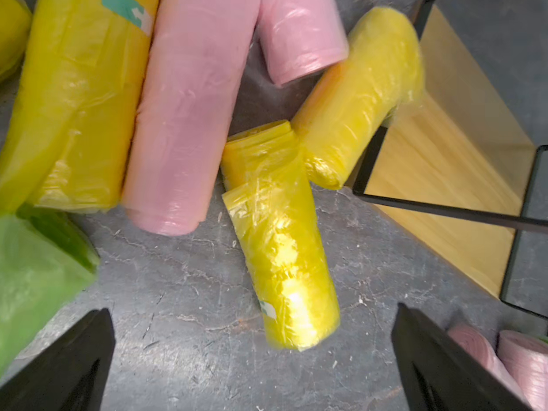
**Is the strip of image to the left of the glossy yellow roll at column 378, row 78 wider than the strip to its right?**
yes

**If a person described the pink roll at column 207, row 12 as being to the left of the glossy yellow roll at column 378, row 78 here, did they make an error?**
no

